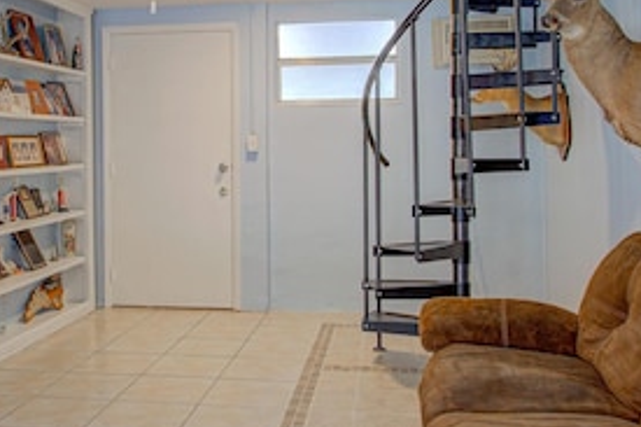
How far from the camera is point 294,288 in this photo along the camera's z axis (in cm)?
557

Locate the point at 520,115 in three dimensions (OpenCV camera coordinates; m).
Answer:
(0.98, -0.49, 3.68)

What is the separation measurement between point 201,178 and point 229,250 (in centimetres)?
59

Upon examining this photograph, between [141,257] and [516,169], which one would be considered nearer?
[516,169]

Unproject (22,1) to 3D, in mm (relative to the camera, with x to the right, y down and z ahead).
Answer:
(-2056, -1458, 4754)

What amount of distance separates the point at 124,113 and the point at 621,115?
368cm

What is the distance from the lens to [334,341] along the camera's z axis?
476 cm

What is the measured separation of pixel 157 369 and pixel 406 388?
4.56 feet

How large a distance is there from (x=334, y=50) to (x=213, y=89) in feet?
3.18

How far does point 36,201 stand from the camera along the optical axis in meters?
4.93

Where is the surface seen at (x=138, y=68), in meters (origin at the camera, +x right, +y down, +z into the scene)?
(-1.42, -1.12, 5.48)

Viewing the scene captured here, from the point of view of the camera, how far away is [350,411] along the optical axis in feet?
11.7

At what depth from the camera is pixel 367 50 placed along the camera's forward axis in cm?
541

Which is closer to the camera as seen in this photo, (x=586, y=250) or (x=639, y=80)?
(x=639, y=80)

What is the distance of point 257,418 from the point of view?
11.4 feet

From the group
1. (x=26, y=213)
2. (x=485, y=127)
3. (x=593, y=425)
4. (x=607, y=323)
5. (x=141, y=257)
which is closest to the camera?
(x=593, y=425)

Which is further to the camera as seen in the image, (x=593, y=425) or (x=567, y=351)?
(x=567, y=351)

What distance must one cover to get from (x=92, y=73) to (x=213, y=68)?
951 millimetres

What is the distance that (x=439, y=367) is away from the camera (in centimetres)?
277

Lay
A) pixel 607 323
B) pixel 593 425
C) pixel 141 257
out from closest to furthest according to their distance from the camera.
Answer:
1. pixel 593 425
2. pixel 607 323
3. pixel 141 257

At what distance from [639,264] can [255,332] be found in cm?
284

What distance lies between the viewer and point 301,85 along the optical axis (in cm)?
546

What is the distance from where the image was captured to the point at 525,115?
3.77 m
